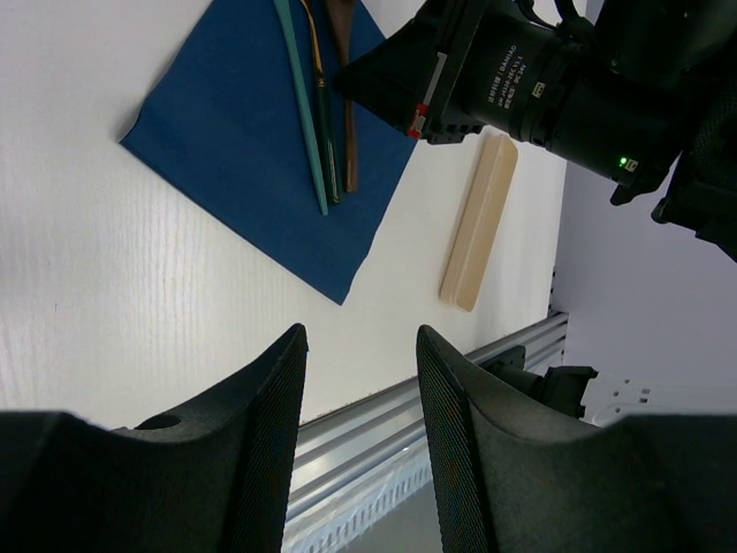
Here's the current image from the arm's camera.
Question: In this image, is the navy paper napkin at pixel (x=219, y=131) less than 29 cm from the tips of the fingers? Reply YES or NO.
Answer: YES

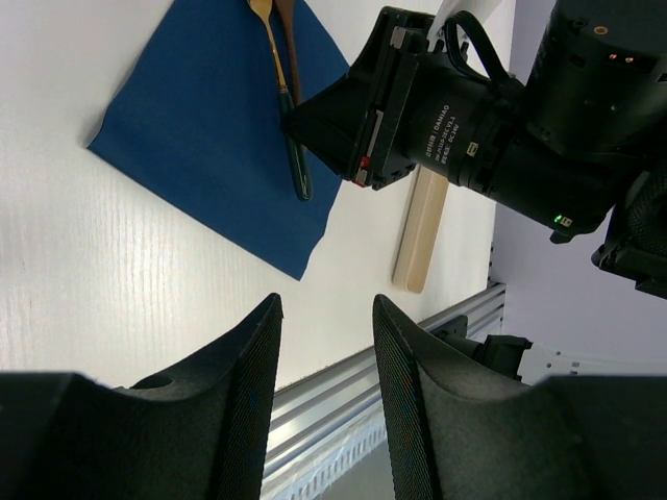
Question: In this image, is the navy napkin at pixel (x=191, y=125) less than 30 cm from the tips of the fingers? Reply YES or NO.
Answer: YES

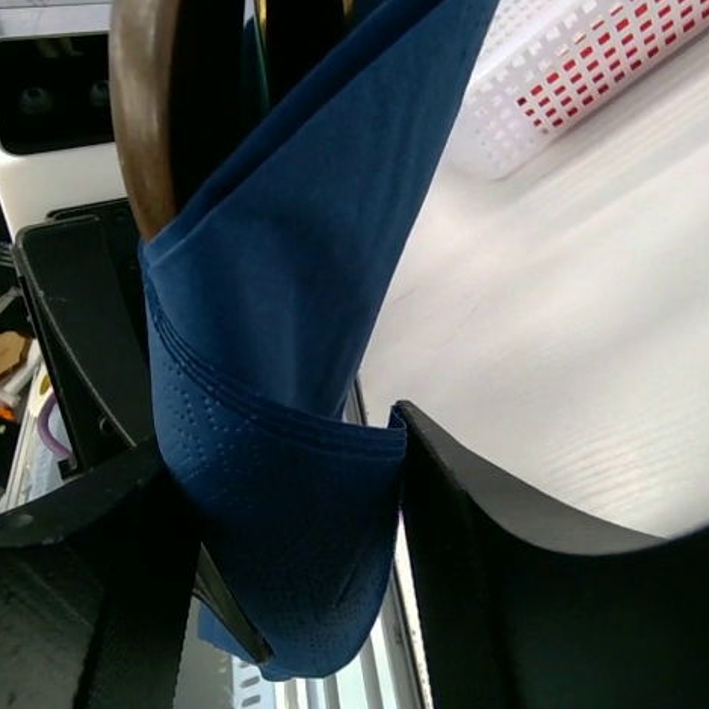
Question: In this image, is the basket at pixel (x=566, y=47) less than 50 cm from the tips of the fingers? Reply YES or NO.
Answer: YES

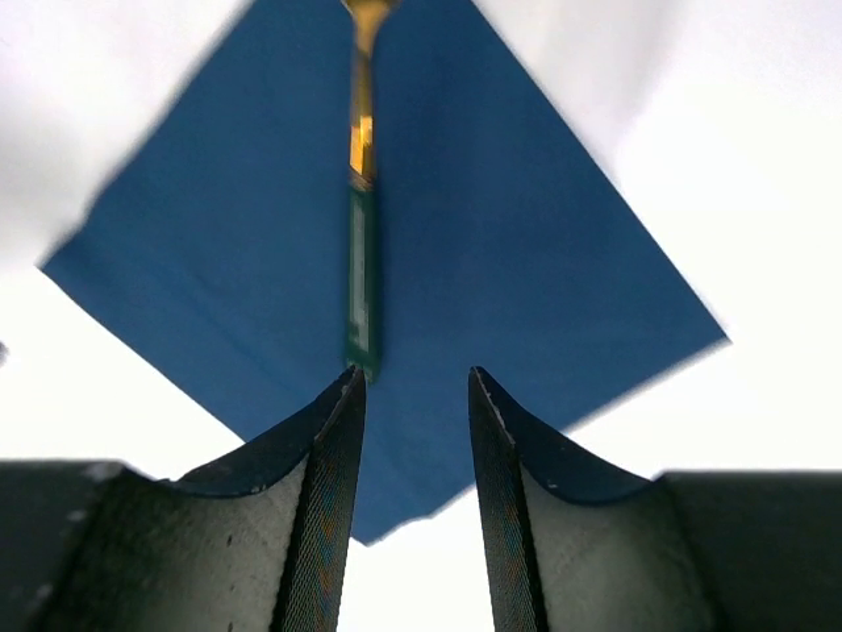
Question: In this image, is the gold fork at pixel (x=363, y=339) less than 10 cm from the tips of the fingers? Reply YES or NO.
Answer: YES

